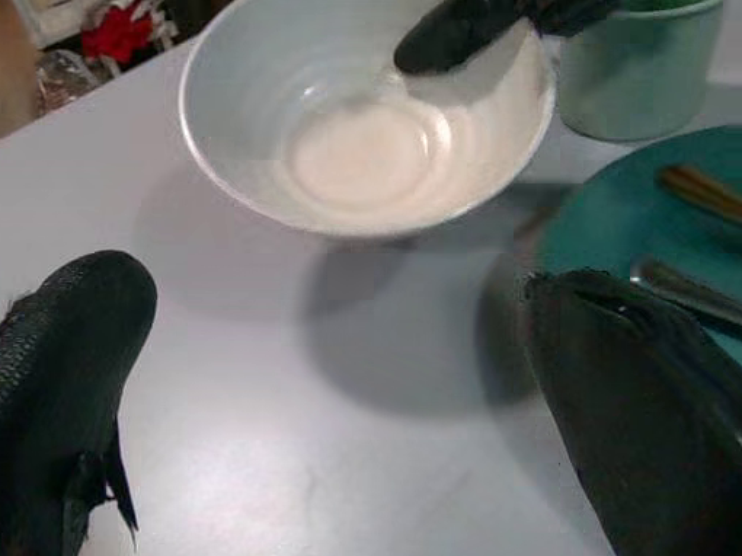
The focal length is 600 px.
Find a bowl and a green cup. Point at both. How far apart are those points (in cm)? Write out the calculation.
Bowl: pixel (301, 120), depth ~ 31.1 cm
Green cup: pixel (635, 70), depth ~ 31.1 cm
Offset across the image ~ 17.9 cm
Depth offset = 31.1 - 31.1 = 0.0 cm
Straight-line distance = sqrt(offset across the image**2 + depth offset**2) = sqrt(17.9**2 + 0.0**2) = 17.9 cm
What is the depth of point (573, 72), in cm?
33.5
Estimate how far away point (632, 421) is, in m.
0.073
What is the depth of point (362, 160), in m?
0.297
